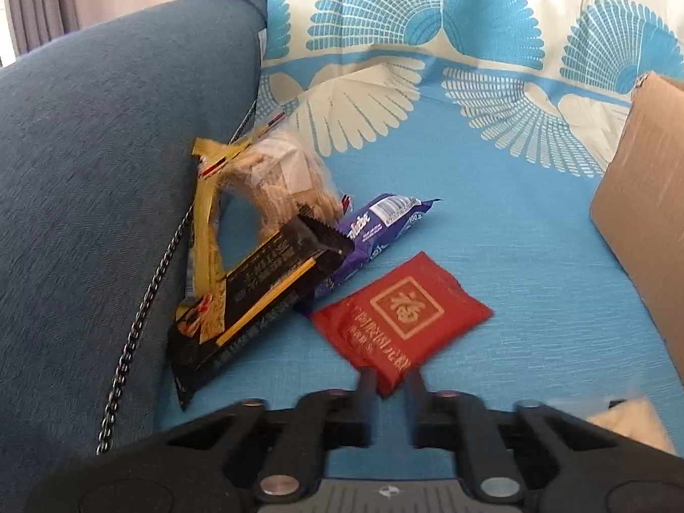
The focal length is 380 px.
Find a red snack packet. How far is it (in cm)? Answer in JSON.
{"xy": [401, 313], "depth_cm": 18.9}
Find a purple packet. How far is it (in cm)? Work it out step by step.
Position in the image: (374, 231)
Edge pixels: (345, 214), (379, 255)
Apparent span = √((379 − 345)² + (255 − 214)²) = 53 px
True span ≈ 3.2 cm
Depth = focal length × true span / apparent span = 380 × 3.2 / 53 = 22.9 cm
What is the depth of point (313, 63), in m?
0.33
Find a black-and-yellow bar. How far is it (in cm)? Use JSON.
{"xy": [252, 297], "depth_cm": 16.6}
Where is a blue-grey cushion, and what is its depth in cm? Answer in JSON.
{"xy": [101, 176], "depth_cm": 11.7}
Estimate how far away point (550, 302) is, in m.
0.21
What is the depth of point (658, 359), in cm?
18.3
